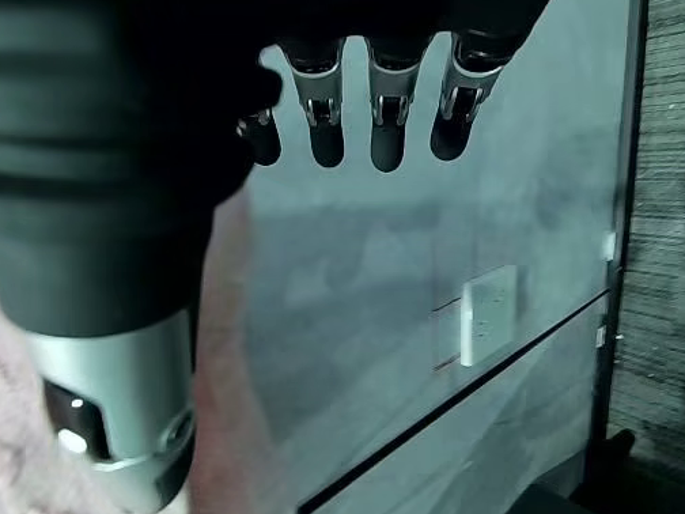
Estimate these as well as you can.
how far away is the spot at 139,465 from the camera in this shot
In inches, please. approx. 2.8 inches
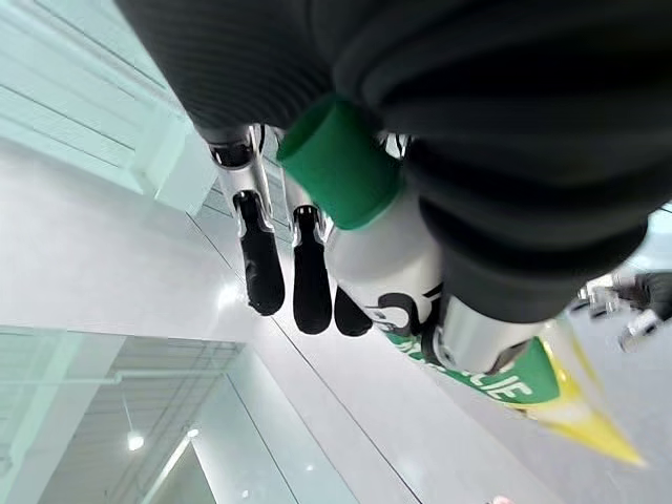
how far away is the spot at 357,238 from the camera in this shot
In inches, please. approx. 3.2 inches
